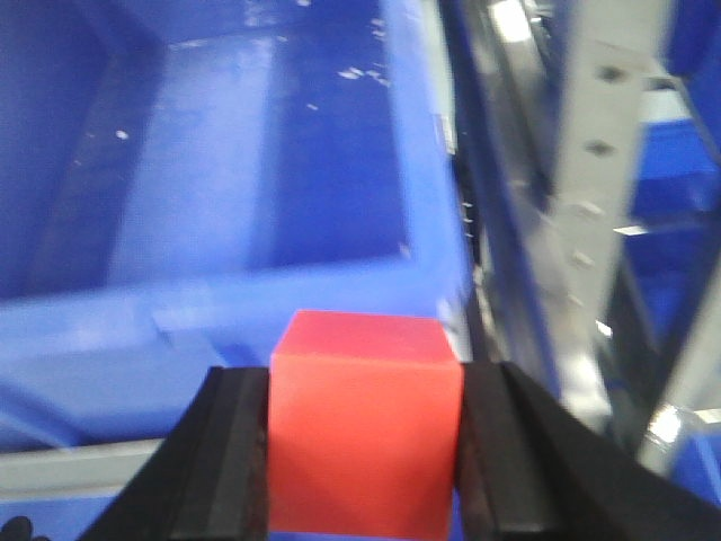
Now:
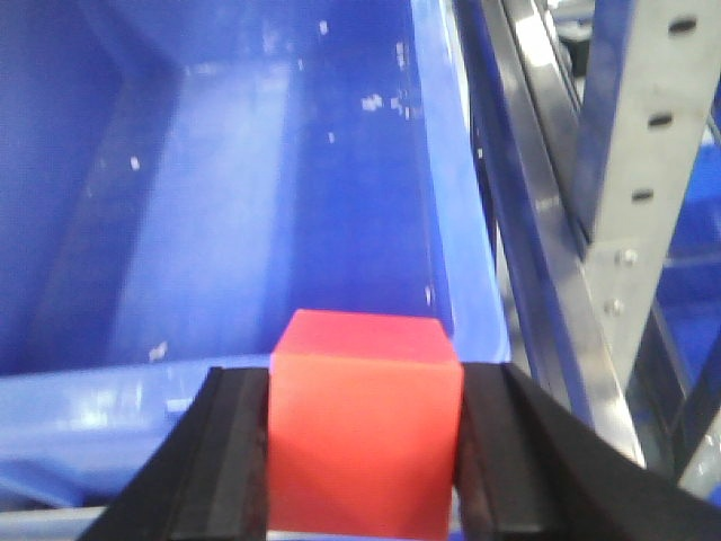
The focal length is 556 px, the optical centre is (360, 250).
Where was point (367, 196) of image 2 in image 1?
[347, 162]
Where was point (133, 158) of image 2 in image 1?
[120, 130]
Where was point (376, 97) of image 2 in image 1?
[354, 70]
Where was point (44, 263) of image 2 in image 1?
[36, 229]
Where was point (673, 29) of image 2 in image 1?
out of view
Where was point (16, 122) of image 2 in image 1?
[6, 92]
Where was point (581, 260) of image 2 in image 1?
[547, 215]
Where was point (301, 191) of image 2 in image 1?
[283, 158]
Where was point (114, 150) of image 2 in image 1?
[101, 122]
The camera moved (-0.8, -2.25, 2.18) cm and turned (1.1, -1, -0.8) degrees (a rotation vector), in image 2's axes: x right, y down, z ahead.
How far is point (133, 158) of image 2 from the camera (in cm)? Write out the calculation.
In image 1: (120, 130)
Lens distortion: small
Corrected for the turn = (120, 130) rotated by (-1.1, 1, 0.8) degrees = (134, 139)
Parallax in y = 139 - 158 = -19 px
Pixels from centre = 139 - 250 = -111 px
Depth = (focal length * move down - pixels from centre * move ahead) / parallax = (556 * (-2.25) - (-111) * 2.18) / (-19) = (-1251 - (-241.98)) / (-19) = -1009.02 / (-19) = 53.1 cm
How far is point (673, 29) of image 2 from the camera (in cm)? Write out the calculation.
In image 1: out of view, so can't triangulate
Depth by eye: about 25.3 cm
